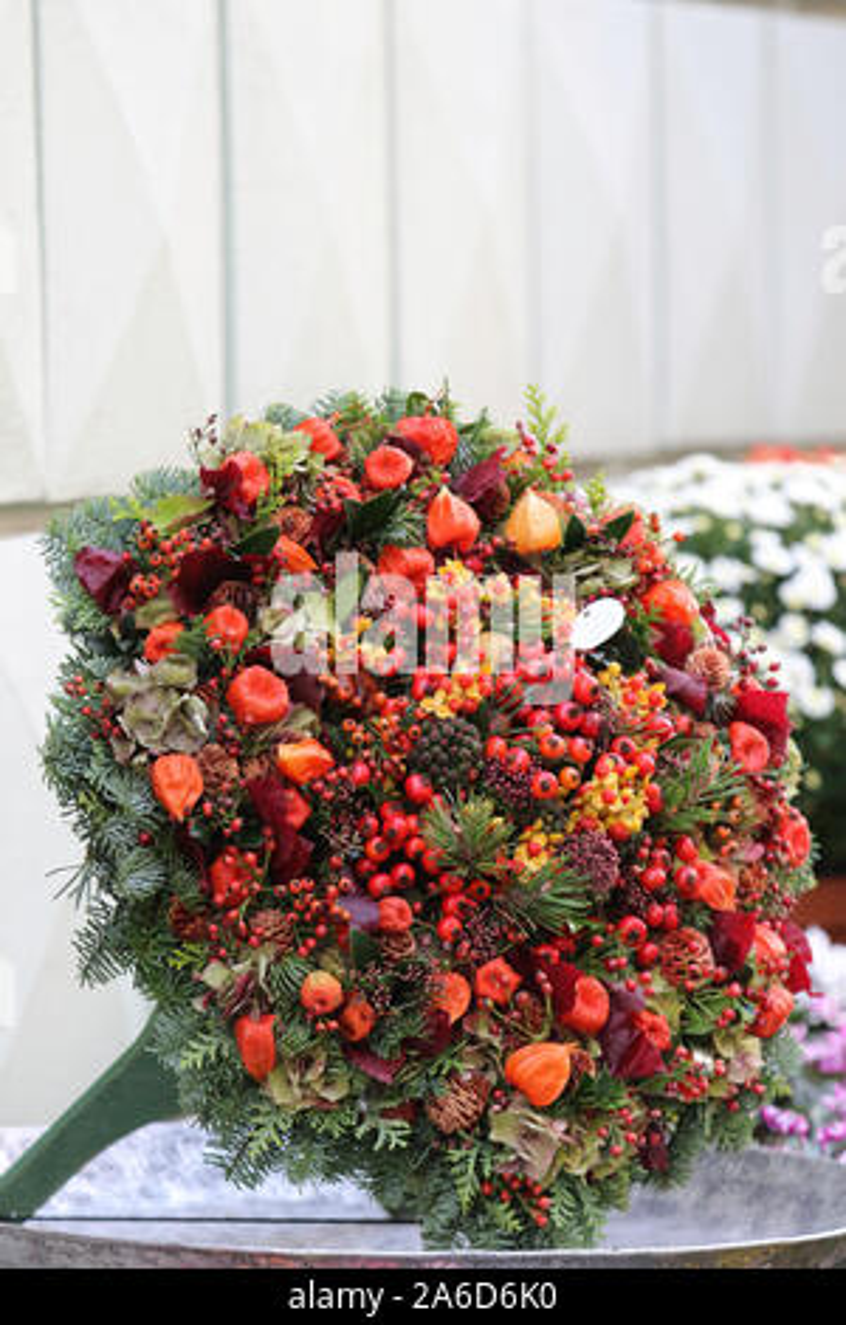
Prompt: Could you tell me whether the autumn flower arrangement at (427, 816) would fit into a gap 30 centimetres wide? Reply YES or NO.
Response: NO

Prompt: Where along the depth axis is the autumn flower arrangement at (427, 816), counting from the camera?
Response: 146.2 centimetres

